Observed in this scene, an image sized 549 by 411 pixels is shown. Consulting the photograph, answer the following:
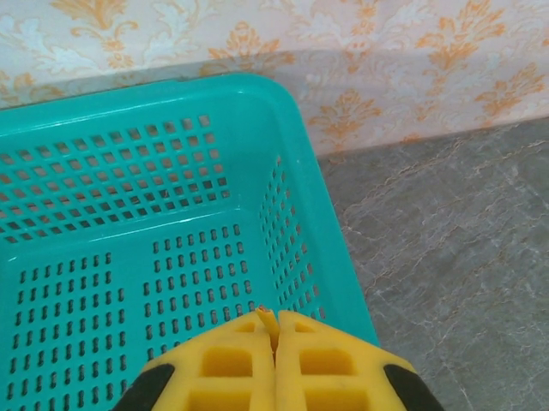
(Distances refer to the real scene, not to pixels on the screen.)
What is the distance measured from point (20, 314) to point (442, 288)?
0.302 meters

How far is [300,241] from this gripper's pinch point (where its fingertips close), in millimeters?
76

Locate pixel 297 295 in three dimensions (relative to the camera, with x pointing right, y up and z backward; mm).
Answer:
(10, -51, -182)

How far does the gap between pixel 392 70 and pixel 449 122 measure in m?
0.098

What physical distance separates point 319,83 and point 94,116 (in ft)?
0.469

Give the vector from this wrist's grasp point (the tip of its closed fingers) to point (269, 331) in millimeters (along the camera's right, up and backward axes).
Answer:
(-2, 5, 16)

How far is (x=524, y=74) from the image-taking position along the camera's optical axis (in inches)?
10.27

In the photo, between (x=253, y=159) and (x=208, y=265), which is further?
(x=208, y=265)

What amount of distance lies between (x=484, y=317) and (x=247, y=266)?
17.1 centimetres

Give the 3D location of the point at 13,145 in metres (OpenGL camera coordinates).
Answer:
(-0.147, 0.032, -0.184)

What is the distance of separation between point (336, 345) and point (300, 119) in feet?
0.430

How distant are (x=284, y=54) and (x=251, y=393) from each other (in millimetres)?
196

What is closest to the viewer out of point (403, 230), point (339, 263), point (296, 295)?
point (339, 263)

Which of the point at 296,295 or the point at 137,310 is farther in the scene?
the point at 137,310

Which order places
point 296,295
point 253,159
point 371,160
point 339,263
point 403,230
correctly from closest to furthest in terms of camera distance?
point 339,263 < point 296,295 < point 253,159 < point 403,230 < point 371,160

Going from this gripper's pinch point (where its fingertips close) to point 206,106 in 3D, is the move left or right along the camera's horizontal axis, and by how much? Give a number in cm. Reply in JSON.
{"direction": "left", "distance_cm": 4.1}

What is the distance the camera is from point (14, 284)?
0.793 ft

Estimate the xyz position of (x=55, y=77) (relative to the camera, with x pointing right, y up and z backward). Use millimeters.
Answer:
(-129, 73, -193)

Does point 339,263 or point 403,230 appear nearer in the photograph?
point 339,263

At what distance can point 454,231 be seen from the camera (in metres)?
0.261

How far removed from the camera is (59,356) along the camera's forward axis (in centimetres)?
22.1

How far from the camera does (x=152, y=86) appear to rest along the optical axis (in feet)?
0.622

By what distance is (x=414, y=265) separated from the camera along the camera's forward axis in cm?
25.0

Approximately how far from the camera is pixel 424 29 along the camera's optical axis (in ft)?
0.684

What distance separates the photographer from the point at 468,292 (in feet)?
0.788

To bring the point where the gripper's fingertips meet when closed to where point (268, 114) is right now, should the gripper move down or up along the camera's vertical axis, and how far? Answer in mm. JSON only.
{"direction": "up", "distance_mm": 84}

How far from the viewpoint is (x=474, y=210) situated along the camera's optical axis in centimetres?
26.9
